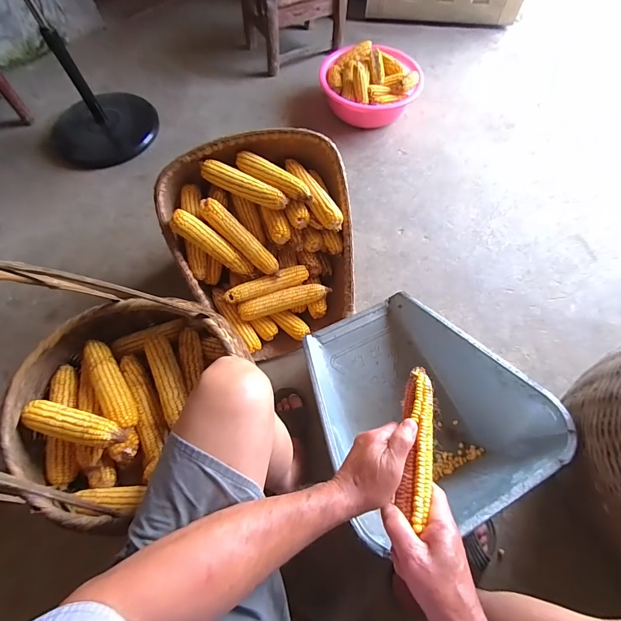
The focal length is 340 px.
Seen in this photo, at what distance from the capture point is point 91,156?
1.146m

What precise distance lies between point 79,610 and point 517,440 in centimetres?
75.1

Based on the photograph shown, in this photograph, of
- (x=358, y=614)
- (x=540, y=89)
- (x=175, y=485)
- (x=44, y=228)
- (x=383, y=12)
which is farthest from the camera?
(x=383, y=12)

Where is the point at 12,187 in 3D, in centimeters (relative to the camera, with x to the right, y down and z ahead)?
(-88.5, -36.5, 100.6)

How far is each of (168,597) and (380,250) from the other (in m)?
0.922

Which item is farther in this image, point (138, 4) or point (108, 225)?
point (138, 4)

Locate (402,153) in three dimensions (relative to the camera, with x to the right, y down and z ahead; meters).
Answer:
(0.323, -0.547, 1.183)

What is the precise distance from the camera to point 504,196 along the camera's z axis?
3.677ft

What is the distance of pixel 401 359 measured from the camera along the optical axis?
2.771ft

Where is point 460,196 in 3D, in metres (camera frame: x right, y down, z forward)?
(0.495, -0.376, 1.119)

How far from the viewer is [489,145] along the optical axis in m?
1.223

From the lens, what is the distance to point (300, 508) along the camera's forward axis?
343 mm

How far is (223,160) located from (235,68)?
33.48 inches

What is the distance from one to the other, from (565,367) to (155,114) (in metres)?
1.522

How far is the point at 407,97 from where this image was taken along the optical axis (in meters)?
1.163

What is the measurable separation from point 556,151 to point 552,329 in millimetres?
719

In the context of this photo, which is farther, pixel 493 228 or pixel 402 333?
pixel 493 228

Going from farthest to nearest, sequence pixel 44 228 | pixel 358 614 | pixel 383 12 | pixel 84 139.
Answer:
pixel 383 12 → pixel 84 139 → pixel 44 228 → pixel 358 614

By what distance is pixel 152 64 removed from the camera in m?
1.357

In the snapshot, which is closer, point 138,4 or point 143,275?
point 143,275

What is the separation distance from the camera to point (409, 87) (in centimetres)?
115.6

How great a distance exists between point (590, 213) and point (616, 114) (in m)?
0.563

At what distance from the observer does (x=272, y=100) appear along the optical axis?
1.260 meters
